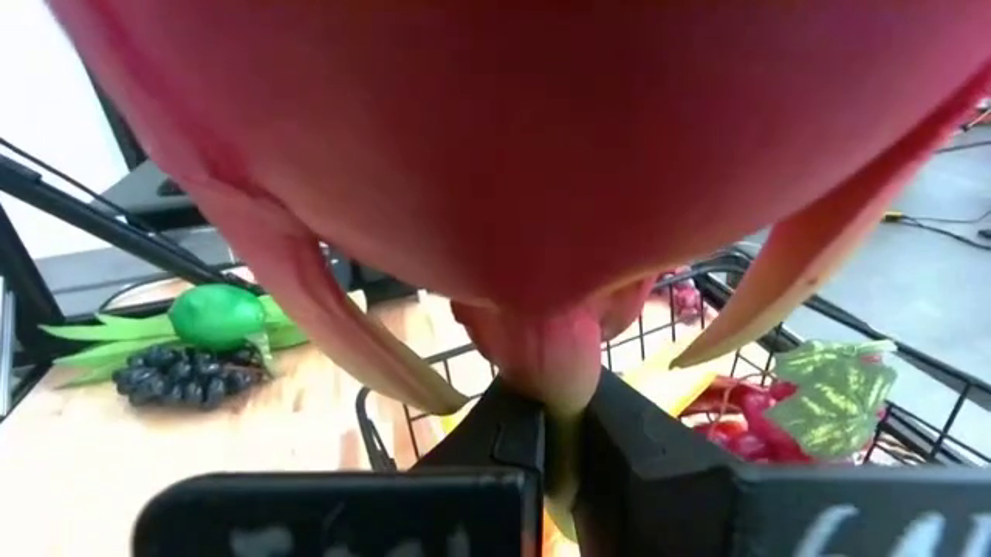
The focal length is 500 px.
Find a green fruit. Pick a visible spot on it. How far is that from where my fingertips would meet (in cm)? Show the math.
Where the fingertips would meet: at (553, 363), depth: about 10.9 cm
Green fruit: at (214, 311), depth: about 45.9 cm
Ahead = object depth - fingertip depth = 45.9 - 10.9 = 35.0 cm
Right of the fingertips: about -27.8 cm
Down from the fingertips: about 1.3 cm
Distance = sqrt(ahead^2 + right^2 + down^2) = sqrt(35.0^2 + (-27.8)^2 + 1.3^2) = 44.7 cm
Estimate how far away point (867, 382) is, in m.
0.224
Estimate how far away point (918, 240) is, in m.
2.406
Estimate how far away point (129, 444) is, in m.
0.423
